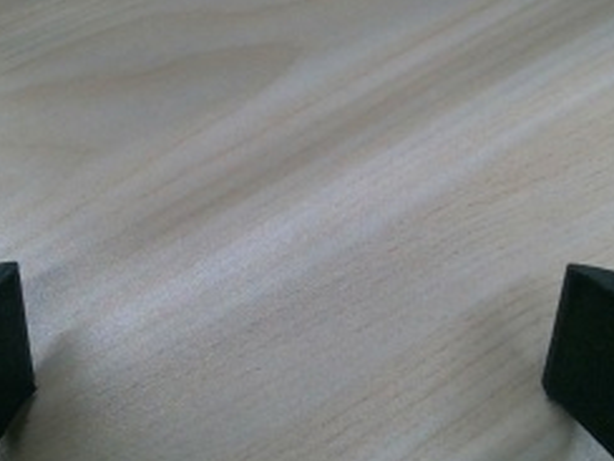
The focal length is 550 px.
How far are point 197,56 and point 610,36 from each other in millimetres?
80

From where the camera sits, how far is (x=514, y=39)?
11.2 cm

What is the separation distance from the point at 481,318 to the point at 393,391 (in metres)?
0.017

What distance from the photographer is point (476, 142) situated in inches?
3.85

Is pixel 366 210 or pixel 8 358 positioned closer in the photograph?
pixel 8 358

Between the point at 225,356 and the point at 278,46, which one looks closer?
the point at 225,356

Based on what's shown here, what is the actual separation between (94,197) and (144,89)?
0.079 ft

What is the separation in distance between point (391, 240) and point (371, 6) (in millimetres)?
54

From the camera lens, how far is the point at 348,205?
8.8 cm

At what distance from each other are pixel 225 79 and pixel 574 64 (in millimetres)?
65

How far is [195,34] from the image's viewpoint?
10.4cm

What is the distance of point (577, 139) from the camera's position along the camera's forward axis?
10.0 centimetres

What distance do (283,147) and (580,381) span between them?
2.14 inches

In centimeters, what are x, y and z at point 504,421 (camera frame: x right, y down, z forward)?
(2.5, 2.5, 7.4)

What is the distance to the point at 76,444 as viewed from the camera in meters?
0.065

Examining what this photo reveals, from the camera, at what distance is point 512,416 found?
2.92 inches

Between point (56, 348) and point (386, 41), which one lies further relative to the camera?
point (386, 41)

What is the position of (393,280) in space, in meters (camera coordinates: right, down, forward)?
(0.012, 0.007, 0.082)

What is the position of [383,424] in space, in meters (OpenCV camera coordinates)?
(0.010, 0.025, 0.071)

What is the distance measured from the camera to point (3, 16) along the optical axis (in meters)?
0.102

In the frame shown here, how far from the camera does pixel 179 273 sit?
7.9cm
